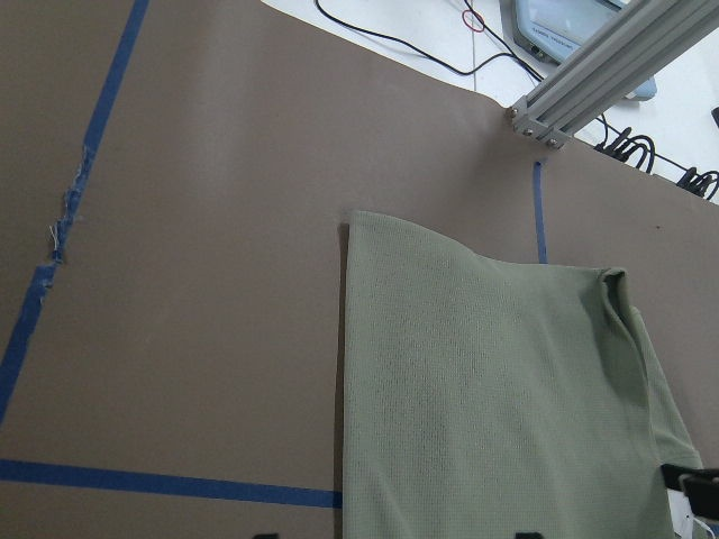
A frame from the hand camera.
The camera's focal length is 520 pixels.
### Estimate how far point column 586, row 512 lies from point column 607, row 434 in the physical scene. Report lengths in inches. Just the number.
2.9

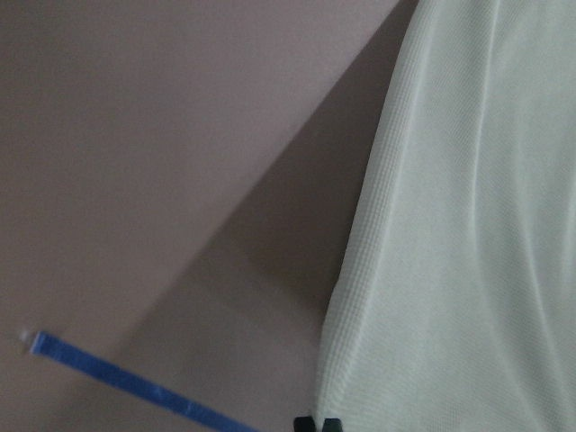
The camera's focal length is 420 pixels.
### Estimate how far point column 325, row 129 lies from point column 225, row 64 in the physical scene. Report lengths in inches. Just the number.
2.6

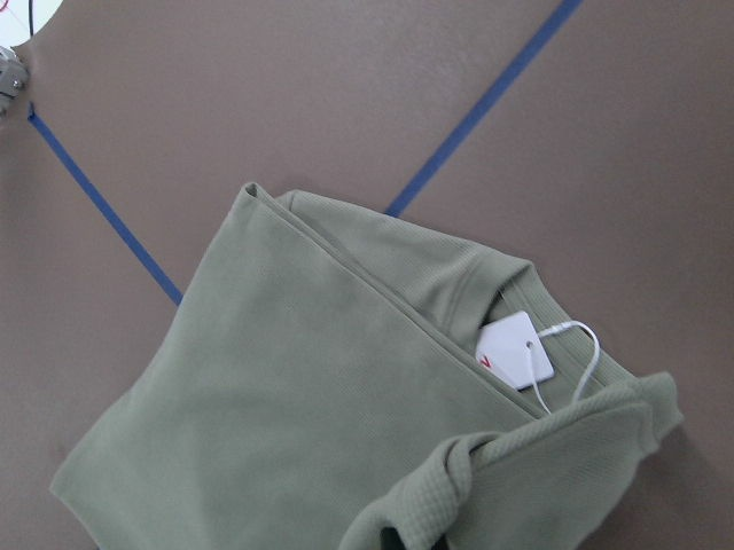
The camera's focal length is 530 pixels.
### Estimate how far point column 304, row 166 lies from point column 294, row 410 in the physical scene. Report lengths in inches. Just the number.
6.9

